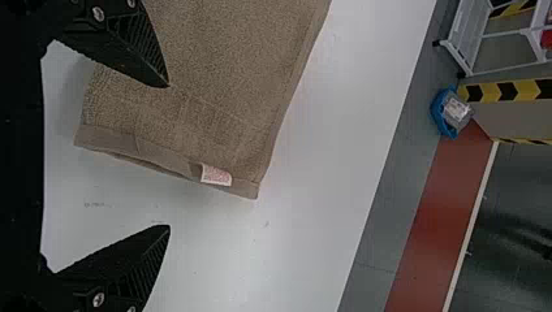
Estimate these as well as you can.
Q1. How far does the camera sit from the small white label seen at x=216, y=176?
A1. About 24.6 cm from the camera.

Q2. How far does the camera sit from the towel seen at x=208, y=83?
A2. About 24.5 cm from the camera.

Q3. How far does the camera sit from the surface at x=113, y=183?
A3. About 22.4 cm from the camera.

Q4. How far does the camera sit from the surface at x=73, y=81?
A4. About 20.3 cm from the camera.

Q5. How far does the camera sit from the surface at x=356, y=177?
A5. About 37.7 cm from the camera.

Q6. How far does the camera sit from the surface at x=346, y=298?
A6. About 161.8 cm from the camera.

